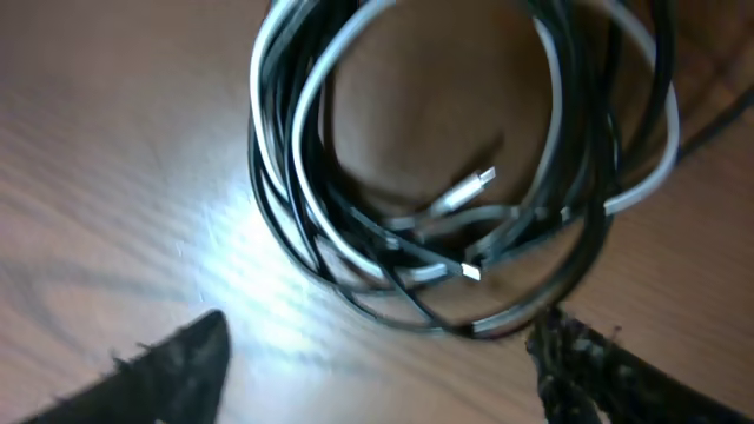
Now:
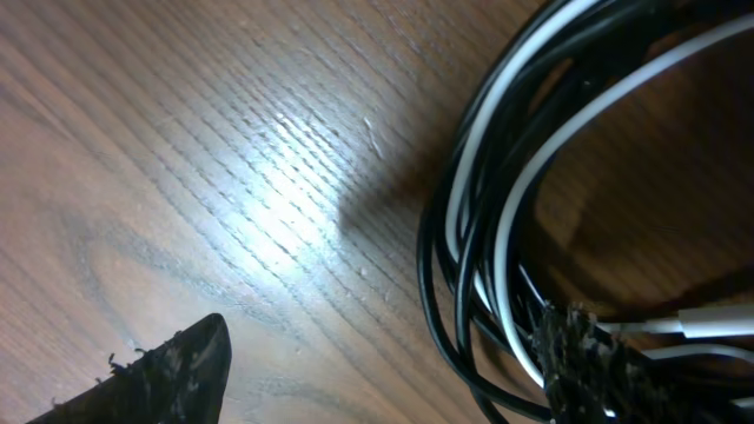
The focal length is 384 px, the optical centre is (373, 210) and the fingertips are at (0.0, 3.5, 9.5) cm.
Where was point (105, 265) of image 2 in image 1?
[52, 298]
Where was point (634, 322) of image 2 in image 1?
[422, 210]
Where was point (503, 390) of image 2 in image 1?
[363, 292]
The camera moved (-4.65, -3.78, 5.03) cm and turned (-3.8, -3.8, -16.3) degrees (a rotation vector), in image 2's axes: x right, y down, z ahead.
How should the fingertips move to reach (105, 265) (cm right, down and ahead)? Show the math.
Same point in image 1: (52, 298)
Lens distortion: small
Corrected for the turn = (52, 298) rotated by (3.8, 3.8, 16.3) degrees = (87, 184)
Parallax in y = 184 - 265 = -81 px
Pixels from centre = 184 - 210 = -26 px
Depth = (focal length · move down - pixels from centre · move ahead) / parallax = (384 · (-3.78) - (-26) · 5.03) / (-81) = (-1451.52 - (-130.78)) / (-81) = -1320.74 / (-81) = 16.3 cm
Right of the camera = (x - centre x) · depth / focal length = (105 - 373) · 16.3 / 384 = -11.4 cm
Down from the camera = (y - centre y) · depth / focal length = (265 - 210) · 16.3 / 384 = 2.3 cm
From the fingertips = (right, down, depth) - fingertips = (-11.4, 2.3, 16.3) - (0.0, 3.5, 9.5) = (-11.4, -1.2, 6.8) cm
Between the fingers? no
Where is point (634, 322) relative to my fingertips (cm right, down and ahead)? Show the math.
Same point in image 1: (422, 210)
Lens distortion: small
Corrected for the turn = (422, 210) rotated by (3.8, 3.8, 16.3) degrees = (449, 202)
Parallax in x = 449 - 634 = -185 px
Pixels from centre = 449 - 373 = 76 px
Depth = (focal length · move right - pixels from centre · move ahead) / parallax = (384 · (-4.65) - 76 · 5.03) / (-185) = (-1785.6 - 382.28) / (-185) = -2167.88 / (-185) = 11.7 cm
Right of the camera ≈ 8.1 cm
Down from the camera ≈ 3.5 cm
From the fingertips = (right, down, depth) - fingertips = (8.1, 3.5, 11.7) - (0.0, 3.5, 9.5) = (8.1, 0.0, 2.2) cm
Between the fingers? no
